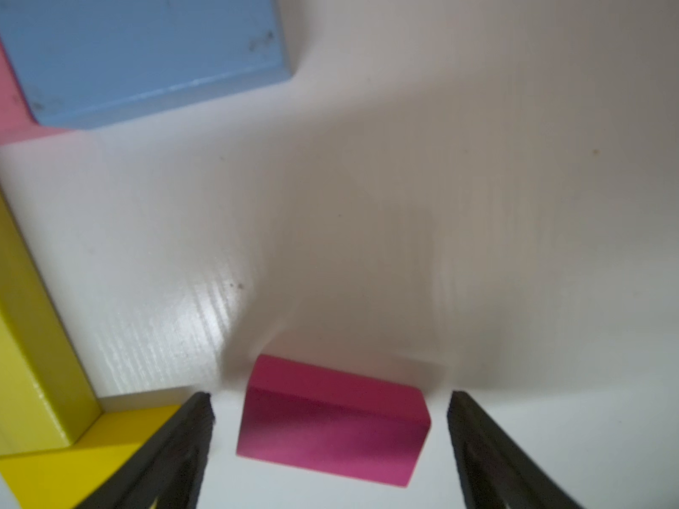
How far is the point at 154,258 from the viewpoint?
0.291ft

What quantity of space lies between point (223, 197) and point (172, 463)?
0.069 meters

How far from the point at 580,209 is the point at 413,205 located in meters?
0.054

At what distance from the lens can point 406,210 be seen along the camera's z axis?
0.091 meters

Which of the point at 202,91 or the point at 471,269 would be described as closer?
the point at 202,91

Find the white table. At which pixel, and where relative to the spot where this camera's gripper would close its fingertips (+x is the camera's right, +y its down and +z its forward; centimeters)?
(490,220), offset (5.2, -6.0, -0.2)

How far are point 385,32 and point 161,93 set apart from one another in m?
0.059

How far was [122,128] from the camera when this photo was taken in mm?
77

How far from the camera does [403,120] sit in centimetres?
8.3

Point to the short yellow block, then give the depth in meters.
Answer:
(70, 467), 0.094 meters

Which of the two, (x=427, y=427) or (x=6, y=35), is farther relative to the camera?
(x=427, y=427)

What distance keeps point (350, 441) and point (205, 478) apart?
67 millimetres

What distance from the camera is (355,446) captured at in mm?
94

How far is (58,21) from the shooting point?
0.060 meters

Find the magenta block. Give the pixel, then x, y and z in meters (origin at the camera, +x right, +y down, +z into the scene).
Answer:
(333, 423), at (-0.002, 0.051, 0.092)

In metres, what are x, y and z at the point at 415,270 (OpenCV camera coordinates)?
(0.025, 0.005, 0.097)

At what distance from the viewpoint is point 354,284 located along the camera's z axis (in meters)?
0.097

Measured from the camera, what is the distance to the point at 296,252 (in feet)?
0.303

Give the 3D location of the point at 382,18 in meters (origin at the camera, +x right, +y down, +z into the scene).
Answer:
(0.011, -0.058, 0.075)
